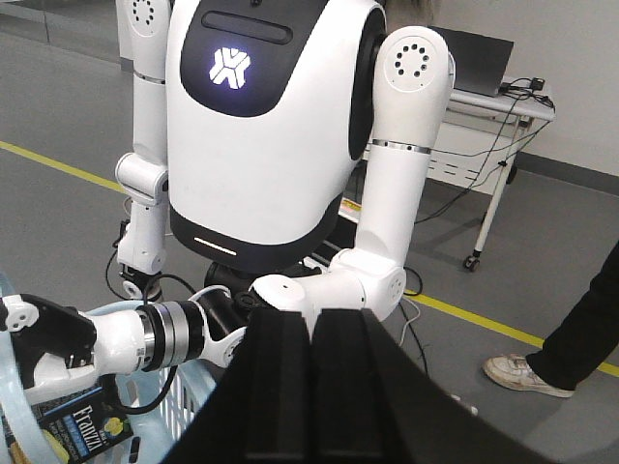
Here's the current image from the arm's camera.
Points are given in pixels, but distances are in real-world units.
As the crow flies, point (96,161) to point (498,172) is 2.16 meters.
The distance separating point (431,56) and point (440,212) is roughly 2.20 meters.
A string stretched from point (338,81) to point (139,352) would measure 0.41 meters.
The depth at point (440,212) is 2.72 meters.
